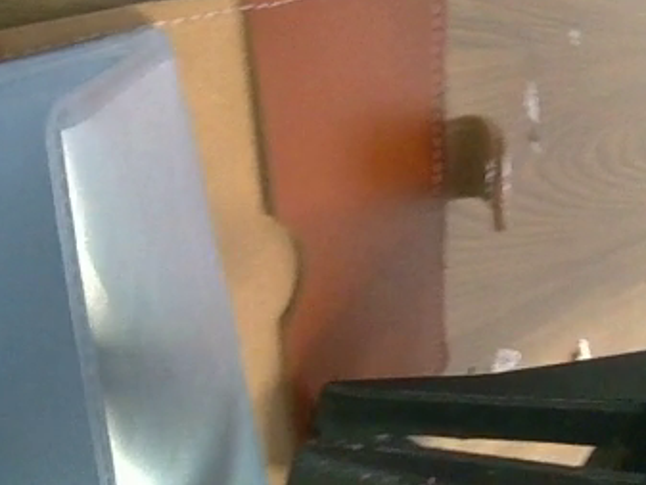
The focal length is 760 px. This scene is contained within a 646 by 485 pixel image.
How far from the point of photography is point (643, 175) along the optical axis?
32.0cm

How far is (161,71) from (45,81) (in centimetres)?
2.0

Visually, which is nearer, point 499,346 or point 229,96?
point 229,96

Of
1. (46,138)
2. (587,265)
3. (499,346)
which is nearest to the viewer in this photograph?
(46,138)

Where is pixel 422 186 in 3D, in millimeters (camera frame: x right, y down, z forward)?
(25, -14, 191)

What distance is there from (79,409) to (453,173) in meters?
0.118

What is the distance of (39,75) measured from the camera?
107mm

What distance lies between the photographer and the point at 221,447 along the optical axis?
12.5 centimetres

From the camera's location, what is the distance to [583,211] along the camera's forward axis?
27.5 centimetres

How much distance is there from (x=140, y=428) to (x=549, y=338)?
197mm

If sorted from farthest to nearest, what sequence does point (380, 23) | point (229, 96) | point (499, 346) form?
1. point (499, 346)
2. point (380, 23)
3. point (229, 96)

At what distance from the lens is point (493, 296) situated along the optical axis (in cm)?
22.8

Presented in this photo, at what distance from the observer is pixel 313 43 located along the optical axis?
0.154 meters

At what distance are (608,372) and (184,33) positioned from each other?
0.101 metres

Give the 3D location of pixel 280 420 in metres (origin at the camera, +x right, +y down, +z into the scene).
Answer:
(-0.009, 0.038, 0.158)

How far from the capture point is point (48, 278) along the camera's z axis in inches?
4.35

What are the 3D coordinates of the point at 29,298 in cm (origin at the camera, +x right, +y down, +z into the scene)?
(-4.4, 0.8, 10.8)

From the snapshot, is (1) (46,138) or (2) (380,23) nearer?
(1) (46,138)

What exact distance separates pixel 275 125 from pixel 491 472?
0.246ft

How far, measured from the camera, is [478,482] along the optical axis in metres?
0.127

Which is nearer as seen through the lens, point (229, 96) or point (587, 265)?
point (229, 96)

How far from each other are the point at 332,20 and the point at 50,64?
0.222ft

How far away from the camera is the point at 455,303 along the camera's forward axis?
0.211 meters
